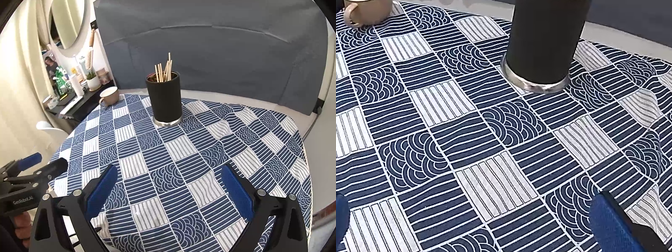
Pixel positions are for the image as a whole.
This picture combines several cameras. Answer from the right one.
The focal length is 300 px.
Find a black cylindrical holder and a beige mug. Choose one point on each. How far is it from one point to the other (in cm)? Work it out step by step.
Black cylindrical holder: at (547, 28), depth ≈ 37.9 cm
Beige mug: at (367, 1), depth ≈ 50.1 cm
Offset in the image plane ≈ 30.3 cm
Depth offset = 50.1 - 37.9 = 12.2 cm
Distance = √(offset in the image plane² + depth offset²) = √(30.3² + 12.2²) = 32.7 cm
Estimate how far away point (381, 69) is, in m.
0.47
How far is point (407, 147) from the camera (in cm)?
37.2
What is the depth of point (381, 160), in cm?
35.6
